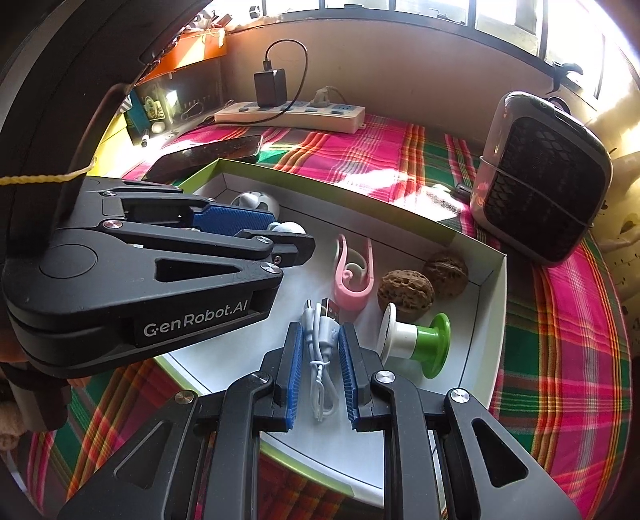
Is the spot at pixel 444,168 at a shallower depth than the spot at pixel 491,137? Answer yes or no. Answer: No.
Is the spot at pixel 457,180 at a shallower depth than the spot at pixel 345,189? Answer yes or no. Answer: No.
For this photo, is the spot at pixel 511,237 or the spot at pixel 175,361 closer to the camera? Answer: That would be the spot at pixel 175,361.
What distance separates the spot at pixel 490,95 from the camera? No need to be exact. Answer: Somewhere near 26 centimetres.
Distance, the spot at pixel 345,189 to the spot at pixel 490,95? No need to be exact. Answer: Estimated: 38 centimetres.
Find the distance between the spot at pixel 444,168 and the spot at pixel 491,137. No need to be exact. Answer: Approximately 12 centimetres.
